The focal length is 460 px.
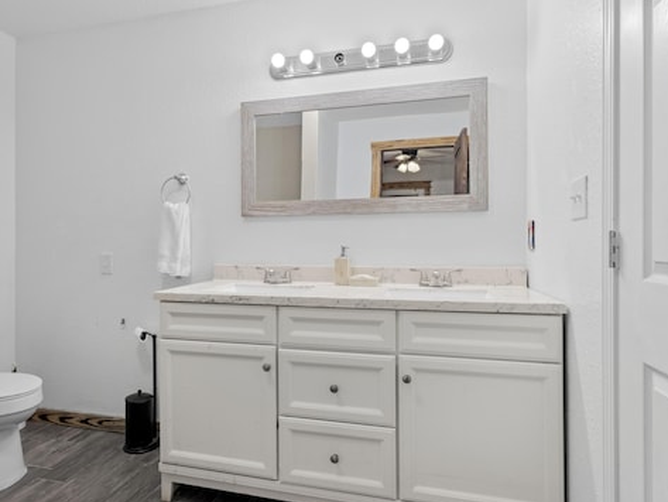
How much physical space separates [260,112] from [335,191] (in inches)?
22.5

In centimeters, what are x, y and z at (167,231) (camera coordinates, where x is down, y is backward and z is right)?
(-10, -235, -87)

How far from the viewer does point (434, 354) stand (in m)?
1.61

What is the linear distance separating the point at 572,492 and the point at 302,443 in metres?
0.89

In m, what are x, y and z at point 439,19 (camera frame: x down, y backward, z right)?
(-1.07, -2.18, 0.49)

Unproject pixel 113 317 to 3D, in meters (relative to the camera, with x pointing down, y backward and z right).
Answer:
(0.38, -2.55, -1.26)

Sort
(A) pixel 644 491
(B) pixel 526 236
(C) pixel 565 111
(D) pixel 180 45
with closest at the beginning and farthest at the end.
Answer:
(A) pixel 644 491 < (C) pixel 565 111 < (B) pixel 526 236 < (D) pixel 180 45

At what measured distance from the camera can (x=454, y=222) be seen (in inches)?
85.4

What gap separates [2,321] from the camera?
8.51ft

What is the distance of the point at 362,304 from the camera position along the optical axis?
166 centimetres

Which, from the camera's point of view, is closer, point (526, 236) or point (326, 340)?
point (326, 340)

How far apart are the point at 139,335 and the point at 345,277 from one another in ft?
3.91

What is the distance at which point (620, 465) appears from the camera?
1.17 metres

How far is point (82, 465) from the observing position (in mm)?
2096

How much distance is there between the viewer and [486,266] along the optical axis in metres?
2.13

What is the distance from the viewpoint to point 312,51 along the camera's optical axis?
2303 mm

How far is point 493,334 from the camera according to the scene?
1567mm

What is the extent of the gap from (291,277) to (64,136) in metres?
1.63

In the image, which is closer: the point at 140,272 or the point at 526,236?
the point at 526,236

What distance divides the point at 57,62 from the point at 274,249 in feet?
5.77

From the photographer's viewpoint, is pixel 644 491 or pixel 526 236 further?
pixel 526 236

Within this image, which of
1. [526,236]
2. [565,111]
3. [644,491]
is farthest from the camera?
[526,236]

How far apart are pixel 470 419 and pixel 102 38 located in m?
2.71
